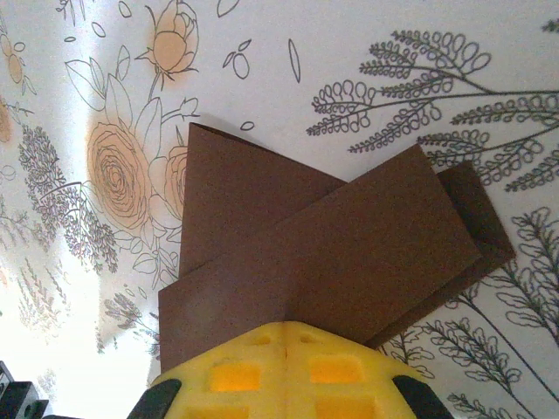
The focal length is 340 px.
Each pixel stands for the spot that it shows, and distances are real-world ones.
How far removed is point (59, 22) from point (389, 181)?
125mm

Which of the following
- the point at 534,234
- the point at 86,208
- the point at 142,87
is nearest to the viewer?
the point at 534,234

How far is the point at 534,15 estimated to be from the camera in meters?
0.05

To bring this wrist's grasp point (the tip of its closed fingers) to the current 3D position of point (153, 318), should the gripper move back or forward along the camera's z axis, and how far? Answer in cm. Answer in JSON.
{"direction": "forward", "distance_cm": 4.3}

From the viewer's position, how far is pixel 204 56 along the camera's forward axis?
0.08 m

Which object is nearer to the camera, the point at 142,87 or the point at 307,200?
the point at 307,200

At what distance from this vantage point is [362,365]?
0.07 metres

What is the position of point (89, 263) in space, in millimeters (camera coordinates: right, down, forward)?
(-89, 25, 157)

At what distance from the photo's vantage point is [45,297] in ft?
0.69

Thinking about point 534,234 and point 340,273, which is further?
point 340,273

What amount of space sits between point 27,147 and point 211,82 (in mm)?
130

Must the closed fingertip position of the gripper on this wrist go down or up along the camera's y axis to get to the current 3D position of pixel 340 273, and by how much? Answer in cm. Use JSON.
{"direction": "up", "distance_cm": 2.1}

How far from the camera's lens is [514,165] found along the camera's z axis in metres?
0.05

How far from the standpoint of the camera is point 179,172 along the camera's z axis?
10.1cm

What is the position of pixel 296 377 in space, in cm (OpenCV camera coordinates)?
(0.3, 3.2, 6.3)

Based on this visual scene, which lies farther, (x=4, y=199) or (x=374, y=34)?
(x=4, y=199)

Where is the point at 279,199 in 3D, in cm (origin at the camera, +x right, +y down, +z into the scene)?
(-0.1, -0.2, 8.2)

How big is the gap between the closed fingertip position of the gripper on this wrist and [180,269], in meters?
0.04

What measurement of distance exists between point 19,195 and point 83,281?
0.217ft

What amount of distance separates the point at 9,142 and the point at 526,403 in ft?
0.75

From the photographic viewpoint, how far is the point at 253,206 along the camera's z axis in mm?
86

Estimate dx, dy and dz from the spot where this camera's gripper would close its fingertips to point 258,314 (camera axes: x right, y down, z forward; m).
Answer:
(-0.008, -0.006, 0.001)

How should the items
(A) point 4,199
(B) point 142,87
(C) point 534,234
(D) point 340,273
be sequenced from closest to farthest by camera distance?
(C) point 534,234 → (D) point 340,273 → (B) point 142,87 → (A) point 4,199

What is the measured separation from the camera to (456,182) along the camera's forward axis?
0.06 m

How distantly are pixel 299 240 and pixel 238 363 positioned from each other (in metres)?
0.03

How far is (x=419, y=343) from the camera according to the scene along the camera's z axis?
0.07 metres
